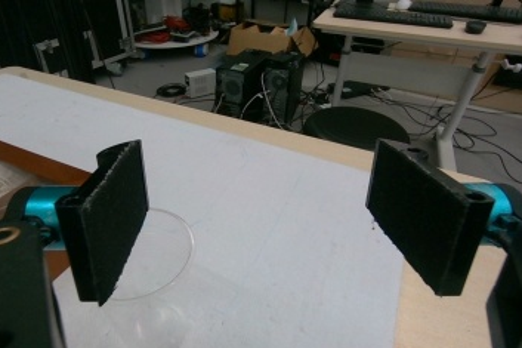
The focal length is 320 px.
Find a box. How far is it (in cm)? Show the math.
Position in the image: (256, 34)
Edge pixels: (231, 37), (315, 39)
Span in the image = √((315 − 231)² + (39 − 37)²) = 84 px
Actual span ≈ 70.8 cm
Distance = focal length × actual span ÷ span in the image = 320 × 70.8 ÷ 84 = 269.7 cm
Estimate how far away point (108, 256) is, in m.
0.08
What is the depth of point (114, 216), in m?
0.09
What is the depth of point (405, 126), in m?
1.97
